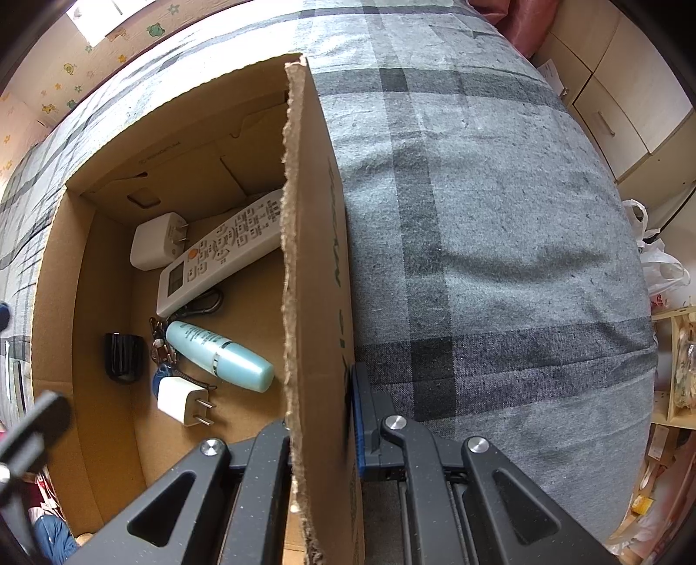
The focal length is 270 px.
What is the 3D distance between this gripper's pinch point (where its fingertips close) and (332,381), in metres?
0.05

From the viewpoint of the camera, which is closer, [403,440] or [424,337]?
[403,440]

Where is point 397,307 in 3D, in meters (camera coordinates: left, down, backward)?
(-0.034, 0.004, -0.168)

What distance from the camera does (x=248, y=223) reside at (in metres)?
0.17

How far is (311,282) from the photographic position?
2.70 inches

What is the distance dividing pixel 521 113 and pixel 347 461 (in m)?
0.33

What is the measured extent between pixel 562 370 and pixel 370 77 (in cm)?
32.8

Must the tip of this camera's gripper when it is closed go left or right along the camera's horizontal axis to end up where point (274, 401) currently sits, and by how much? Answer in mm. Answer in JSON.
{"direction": "left", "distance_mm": 47}

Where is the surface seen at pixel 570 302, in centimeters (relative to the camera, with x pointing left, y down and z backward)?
(-17.1, 0.1, -14.9)

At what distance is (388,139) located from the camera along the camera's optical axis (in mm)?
194

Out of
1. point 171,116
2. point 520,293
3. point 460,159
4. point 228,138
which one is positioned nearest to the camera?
point 171,116

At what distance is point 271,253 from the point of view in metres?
0.19

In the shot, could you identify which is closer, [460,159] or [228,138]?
[228,138]

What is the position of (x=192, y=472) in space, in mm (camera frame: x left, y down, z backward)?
(41, 46, -53)

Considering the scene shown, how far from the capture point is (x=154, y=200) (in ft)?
0.56

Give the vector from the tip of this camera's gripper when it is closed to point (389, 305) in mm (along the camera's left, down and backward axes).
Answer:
(-28, -34, -40)

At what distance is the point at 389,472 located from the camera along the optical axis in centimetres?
6.6

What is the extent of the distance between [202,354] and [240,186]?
122mm

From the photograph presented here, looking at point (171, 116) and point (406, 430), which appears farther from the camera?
point (171, 116)

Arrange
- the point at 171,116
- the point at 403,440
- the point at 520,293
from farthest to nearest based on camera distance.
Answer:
the point at 520,293 → the point at 171,116 → the point at 403,440

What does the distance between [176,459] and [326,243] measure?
0.22 meters

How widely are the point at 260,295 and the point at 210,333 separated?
0.144 feet

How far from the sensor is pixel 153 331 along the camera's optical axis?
0.18m

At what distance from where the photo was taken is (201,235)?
7.77 inches

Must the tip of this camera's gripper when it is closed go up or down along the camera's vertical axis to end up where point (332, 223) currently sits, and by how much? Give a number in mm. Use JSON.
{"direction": "up", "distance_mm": 68}

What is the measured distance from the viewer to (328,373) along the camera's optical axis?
7.6 centimetres

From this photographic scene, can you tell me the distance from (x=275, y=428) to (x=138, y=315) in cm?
20.2
